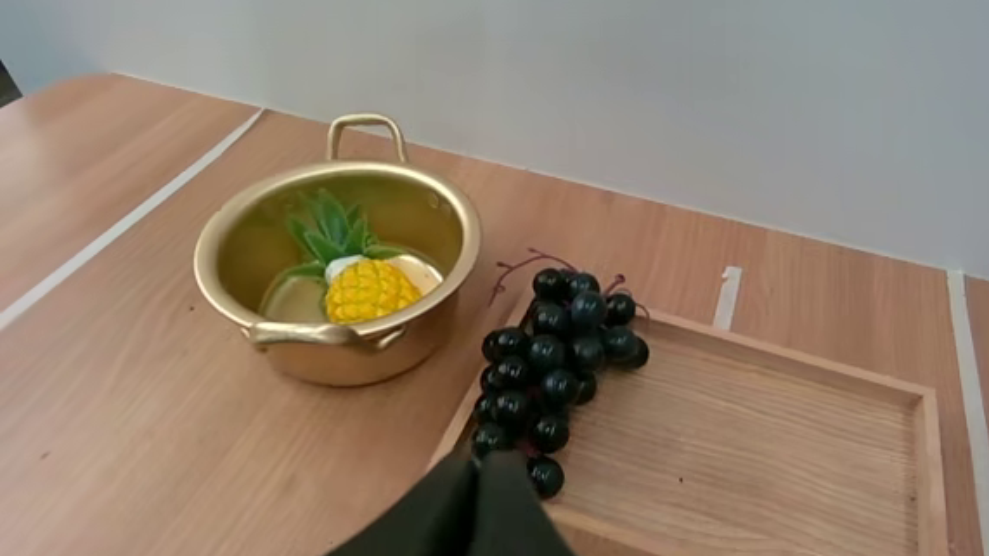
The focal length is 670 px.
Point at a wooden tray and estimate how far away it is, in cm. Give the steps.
Position in the image: (762, 470)
Edges: (579, 412), (946, 537)
Span in the image = √((946 - 579)² + (537 - 412)²) = 388 px
Real span ≈ 20.1 cm
Distance from the camera = focal length · real span / span in the image = 670 · 20.1 / 388 = 34.7 cm
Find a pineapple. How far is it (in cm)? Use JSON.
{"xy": [373, 290], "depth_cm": 39.3}
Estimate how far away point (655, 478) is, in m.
0.369
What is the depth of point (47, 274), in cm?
46.7
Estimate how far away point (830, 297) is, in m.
0.492
